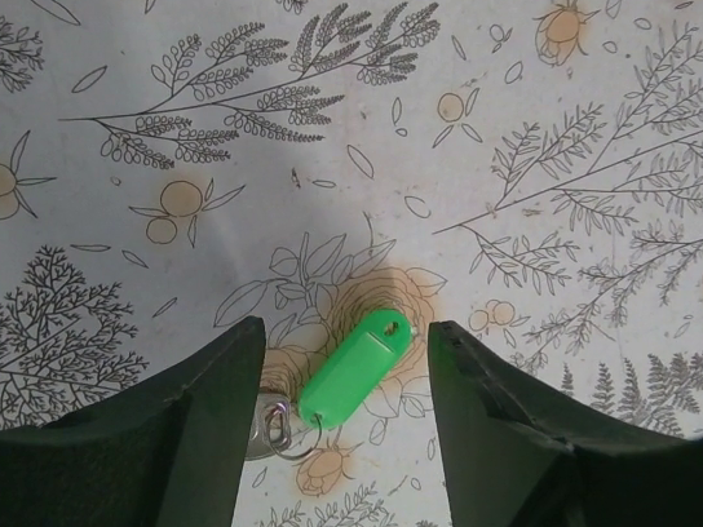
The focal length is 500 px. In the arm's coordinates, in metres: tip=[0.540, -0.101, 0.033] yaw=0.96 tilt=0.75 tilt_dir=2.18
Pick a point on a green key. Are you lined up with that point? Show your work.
Green key: pixel (380, 340)
Spot straight below the gripper: (327, 313)
Offset right in the image ≈ 0.018 m
Offset up in the image ≈ -0.010 m
Image right, in the arm's axes = (cos(yaw), sin(yaw)) = (cos(0.96), sin(0.96)) = (0.574, 0.819)
Image up, in the arm's axes = (-sin(yaw), cos(yaw)) = (-0.819, 0.574)
Move = offset right · image right + offset up · image up = 0.018 · (0.574, 0.819) + (-0.010) · (-0.819, 0.574) = (0.019, 0.009) m
Target = tip + move = (0.540, -0.101) + (0.019, 0.009) = (0.559, -0.092) m
Length of the move = √(0.019² + 0.009²) = 0.021 m
Lined up (within 0.02 m)? 0.021 ≥ 0.02, so no
